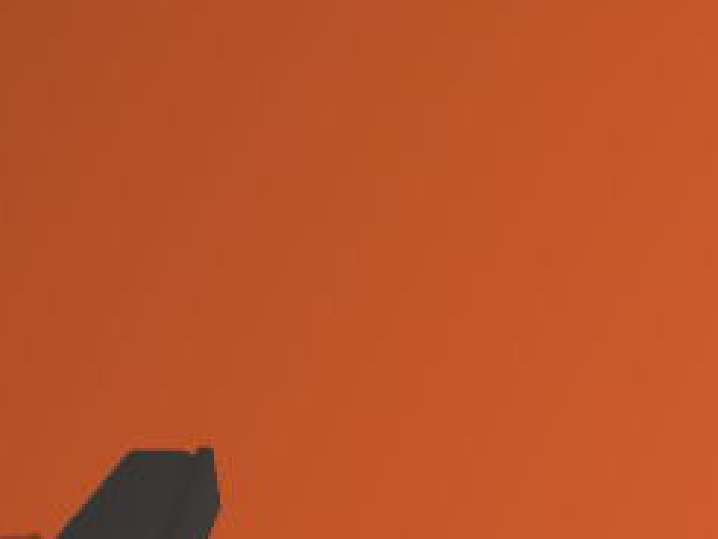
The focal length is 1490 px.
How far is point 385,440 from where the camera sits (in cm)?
22.1

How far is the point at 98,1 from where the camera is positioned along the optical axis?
0.29 metres

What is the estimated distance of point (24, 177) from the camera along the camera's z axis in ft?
0.92

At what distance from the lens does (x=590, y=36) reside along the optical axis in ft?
0.78

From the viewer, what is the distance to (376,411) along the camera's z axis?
0.22 meters

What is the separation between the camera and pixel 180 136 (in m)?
0.27
